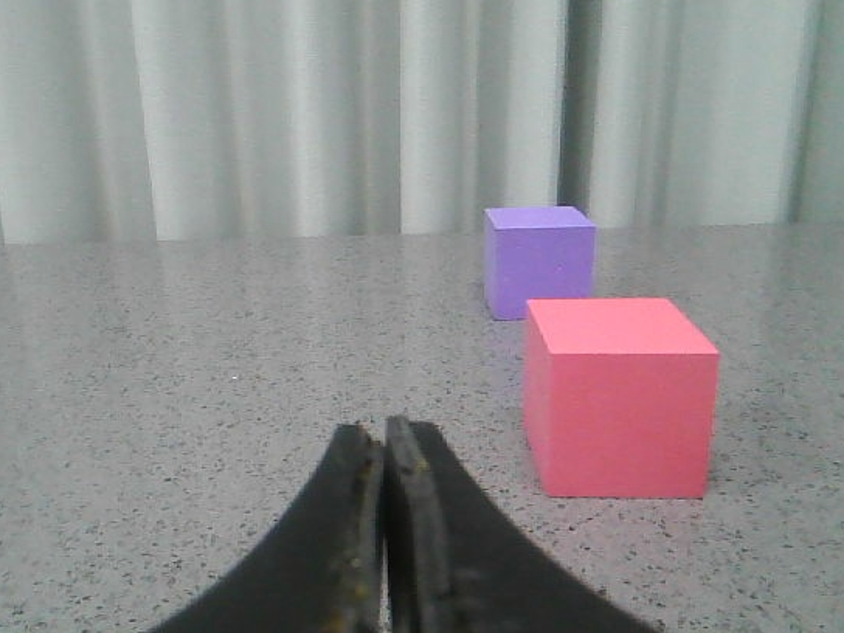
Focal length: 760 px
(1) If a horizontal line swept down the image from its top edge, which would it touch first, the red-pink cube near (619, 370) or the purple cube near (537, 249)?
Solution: the purple cube
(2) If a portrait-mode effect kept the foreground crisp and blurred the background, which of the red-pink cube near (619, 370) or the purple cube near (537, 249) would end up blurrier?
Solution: the purple cube
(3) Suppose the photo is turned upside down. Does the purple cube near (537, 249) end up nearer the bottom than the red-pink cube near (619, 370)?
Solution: yes
